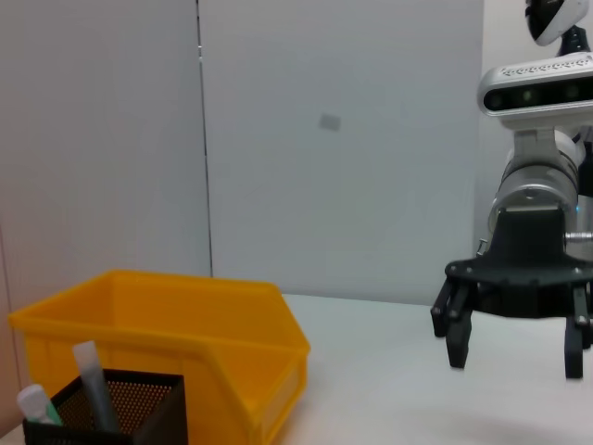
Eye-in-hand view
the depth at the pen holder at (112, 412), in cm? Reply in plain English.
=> The camera sees the pen holder at (112, 412) at a depth of 39.1 cm.
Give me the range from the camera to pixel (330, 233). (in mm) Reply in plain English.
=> Seen from the camera, pixel (330, 233) lies at a depth of 852 mm.
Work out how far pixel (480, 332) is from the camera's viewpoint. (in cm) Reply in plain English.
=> In this image, the depth of pixel (480, 332) is roughly 72.1 cm.
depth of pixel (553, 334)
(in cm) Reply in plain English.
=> Relative to the camera, pixel (553, 334) sits at a depth of 71.4 cm.
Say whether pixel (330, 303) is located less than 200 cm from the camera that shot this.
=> Yes.
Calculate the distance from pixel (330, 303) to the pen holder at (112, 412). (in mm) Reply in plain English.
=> Straight-line distance, pixel (330, 303) to the pen holder at (112, 412): 479 mm.
